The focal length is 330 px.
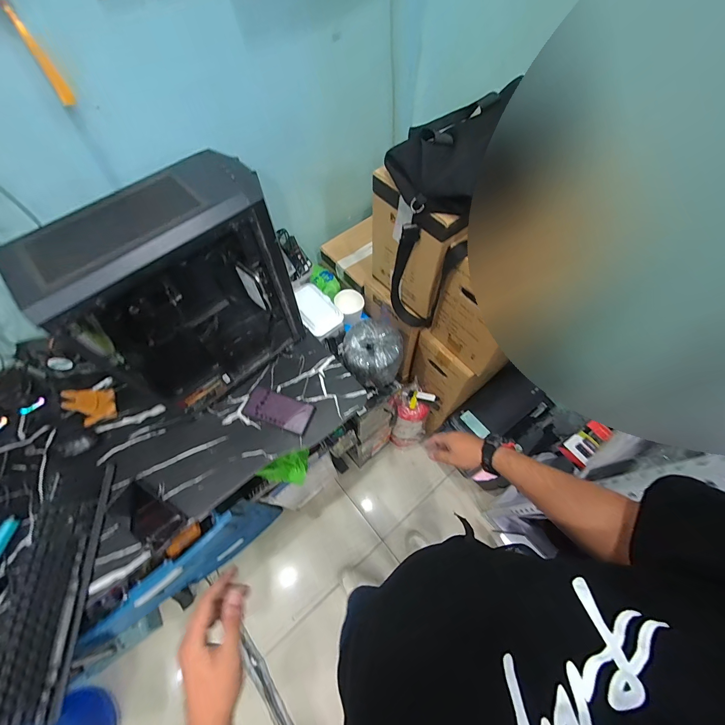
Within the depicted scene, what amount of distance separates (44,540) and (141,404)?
31.7cm

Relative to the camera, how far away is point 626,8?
56.0 cm

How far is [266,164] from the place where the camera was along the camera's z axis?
0.898m

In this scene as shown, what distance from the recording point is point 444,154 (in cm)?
64.9

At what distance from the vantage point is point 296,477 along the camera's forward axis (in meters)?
0.909

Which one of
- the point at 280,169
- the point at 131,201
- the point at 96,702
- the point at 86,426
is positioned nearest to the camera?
the point at 131,201

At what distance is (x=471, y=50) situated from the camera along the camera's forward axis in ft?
2.880

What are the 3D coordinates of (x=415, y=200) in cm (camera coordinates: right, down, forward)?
(10.6, -32.4, 65.7)

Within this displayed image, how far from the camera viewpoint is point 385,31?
82.7cm

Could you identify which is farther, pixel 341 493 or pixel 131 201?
pixel 341 493

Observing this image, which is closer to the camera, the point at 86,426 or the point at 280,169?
the point at 86,426

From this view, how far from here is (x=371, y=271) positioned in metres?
1.029

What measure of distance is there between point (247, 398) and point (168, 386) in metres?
0.191

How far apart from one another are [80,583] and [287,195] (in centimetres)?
104.9

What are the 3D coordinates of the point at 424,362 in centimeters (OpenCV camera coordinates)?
(21.1, -0.1, 112.7)

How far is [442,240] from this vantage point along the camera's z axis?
0.698 meters

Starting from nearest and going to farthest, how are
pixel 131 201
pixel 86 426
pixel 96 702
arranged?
pixel 131 201
pixel 86 426
pixel 96 702

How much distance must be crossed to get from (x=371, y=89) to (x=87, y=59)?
2.186ft

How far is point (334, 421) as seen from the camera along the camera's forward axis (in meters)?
0.802

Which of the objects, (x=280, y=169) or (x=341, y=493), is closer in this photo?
(x=280, y=169)

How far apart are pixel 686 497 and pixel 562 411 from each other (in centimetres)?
111.1

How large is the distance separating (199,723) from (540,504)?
48.1cm

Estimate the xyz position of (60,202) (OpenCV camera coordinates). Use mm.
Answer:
(-590, -312, 643)
